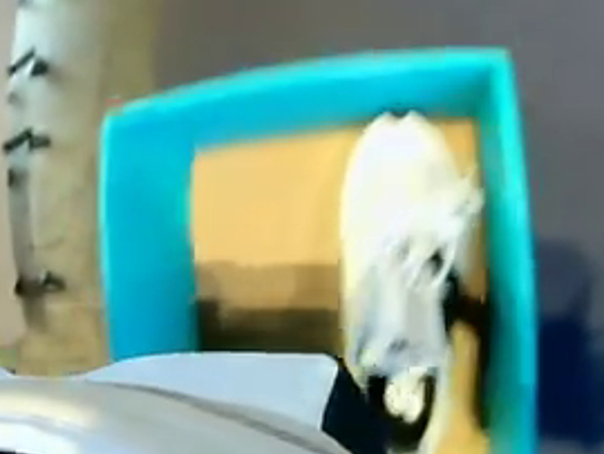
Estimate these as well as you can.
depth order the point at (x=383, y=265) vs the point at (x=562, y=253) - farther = The point at (x=562, y=253)
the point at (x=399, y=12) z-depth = 18 inches
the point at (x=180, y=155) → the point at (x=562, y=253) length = 15 inches
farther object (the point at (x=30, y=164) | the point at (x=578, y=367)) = The point at (x=30, y=164)
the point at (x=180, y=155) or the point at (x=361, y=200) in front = The point at (x=361, y=200)
